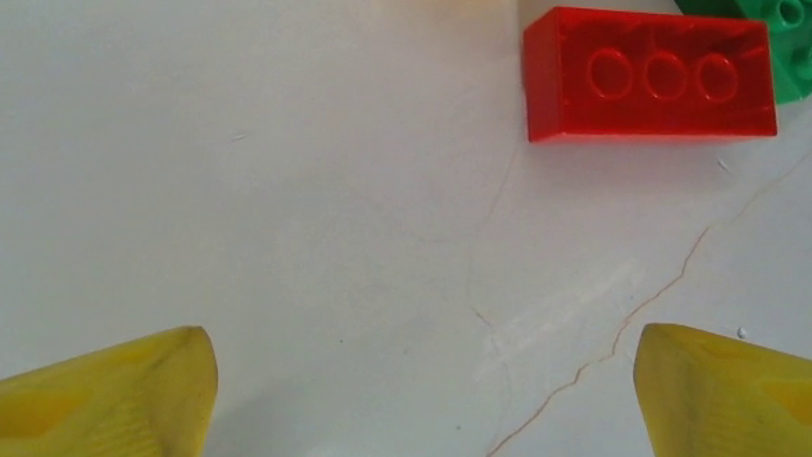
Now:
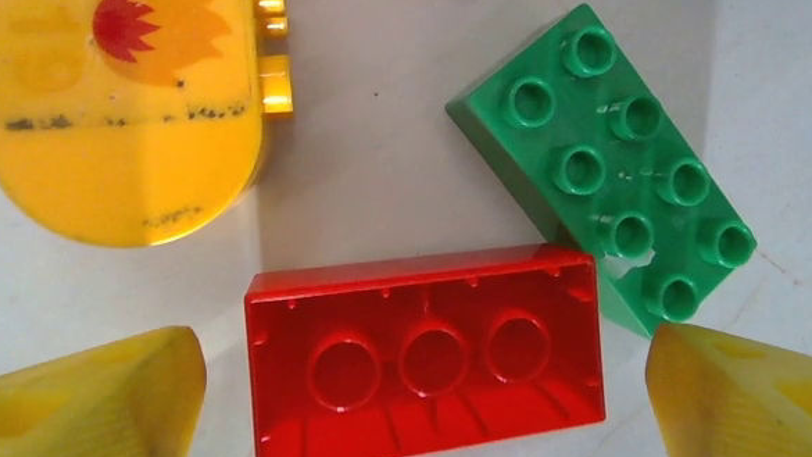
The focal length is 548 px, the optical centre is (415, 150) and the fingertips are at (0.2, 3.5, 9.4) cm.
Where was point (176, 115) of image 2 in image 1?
out of view
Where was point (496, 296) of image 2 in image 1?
[700, 43]
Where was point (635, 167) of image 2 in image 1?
out of view
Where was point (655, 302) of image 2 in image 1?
[804, 62]
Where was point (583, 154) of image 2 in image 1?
out of view
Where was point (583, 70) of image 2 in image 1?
out of view
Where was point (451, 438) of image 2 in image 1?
[678, 130]
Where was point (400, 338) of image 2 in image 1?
[643, 58]
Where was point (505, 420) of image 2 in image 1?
[711, 126]
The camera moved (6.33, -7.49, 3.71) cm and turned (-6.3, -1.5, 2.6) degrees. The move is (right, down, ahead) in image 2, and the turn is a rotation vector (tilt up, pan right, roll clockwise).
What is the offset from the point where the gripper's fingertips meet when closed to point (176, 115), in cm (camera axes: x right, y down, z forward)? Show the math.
Same point in image 1: out of view, so can't triangulate
Depth by eye ≈ 8.0 cm
Right of the camera = (x − centre x) × depth / focal length = (176 − 415) × 8.0 / 548 = -3.5 cm
Down from the camera = (y − centre y) × depth / focal length = (115 − 150) × 8.0 / 548 = -0.5 cm
From the fingertips = (right, down, depth) − fingertips = (-3.5, -0.5, 8.0) − (0.2, 3.5, 9.4) = (-3.7, -4.0, -1.4) cm
Between the fingers? no
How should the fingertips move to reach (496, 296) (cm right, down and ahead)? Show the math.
Same point in image 1: (700, 43)
Lens distortion: small
Without the rotation = (700, 43) rotated by (6.3, 1.5, -2.6) degrees = (721, -37)
Shift in y = -37 − 296 = -333 px
Pixels from centre = -37 − 150 = -187 px
Depth = (focal length × move down − pixels from centre × move ahead) / shift = (548 × (-7.49) − (-187) × 3.71) / (-333) = (-4104.52 − (-693.77)) / (-333) = -3410.75 / (-333) = 10.2 cm
Right of the camera = (x − centre x) × depth / focal length = (496 − 415) × 10.2 / 548 = 1.5 cm
Down from the camera = (y − centre y) × depth / focal length = (296 − 150) × 10.2 / 548 = 2.7 cm
From the fingertips = (right, down, depth) − fingertips = (1.5, 2.7, 10.2) − (0.2, 3.5, 9.4) = (1.3, -0.8, 0.8) cm
Between the fingers? maybe
